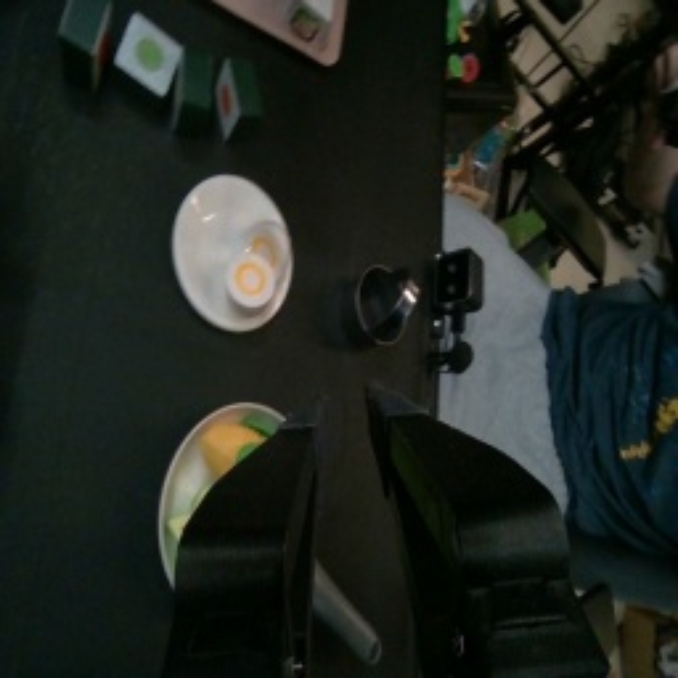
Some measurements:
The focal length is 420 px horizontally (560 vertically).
From where this photo was taken, how far away is the spot at (459, 282) (mm)? Answer: about 410 mm
Tell me the distance from the camera to pixel (229, 350). (Unit: mm) Answer: about 322 mm
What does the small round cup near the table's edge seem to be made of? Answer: It seems to be made of shiny metal.
Which is the more distant of pixel (517, 22) and pixel (205, 446)? Answer: pixel (517, 22)
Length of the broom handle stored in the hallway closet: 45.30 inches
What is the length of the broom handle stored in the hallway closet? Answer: The broom handle is 45.30 inches long.
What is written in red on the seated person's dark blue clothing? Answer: The lettering is yellow, not red.
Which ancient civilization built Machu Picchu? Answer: Machu Picchu was built by the Inca civilization.
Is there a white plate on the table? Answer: Yes, a white plate is on the table.
